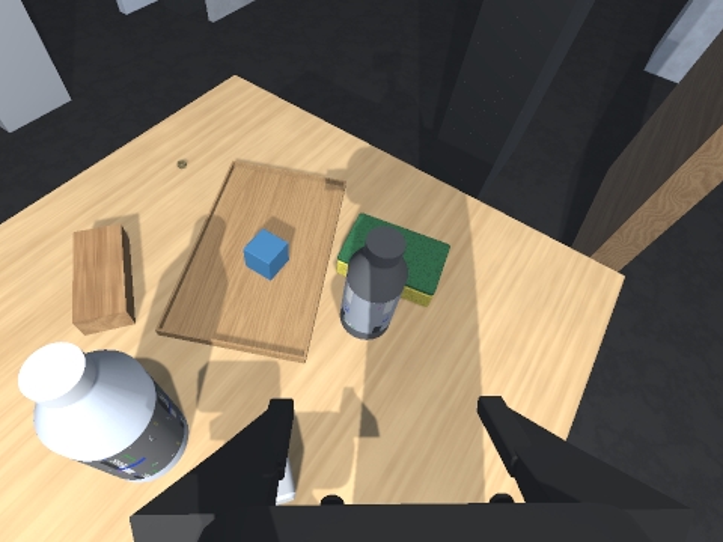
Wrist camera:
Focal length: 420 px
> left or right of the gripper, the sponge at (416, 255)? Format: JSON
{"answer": "right"}
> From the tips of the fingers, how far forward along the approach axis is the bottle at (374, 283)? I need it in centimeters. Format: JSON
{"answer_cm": 18.7}
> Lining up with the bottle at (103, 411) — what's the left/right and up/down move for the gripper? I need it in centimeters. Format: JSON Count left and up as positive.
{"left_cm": 14.2, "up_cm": -5.4}
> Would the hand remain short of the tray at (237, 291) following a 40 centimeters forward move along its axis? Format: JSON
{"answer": false}
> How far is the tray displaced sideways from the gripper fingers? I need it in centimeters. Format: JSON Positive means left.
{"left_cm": 11.5}
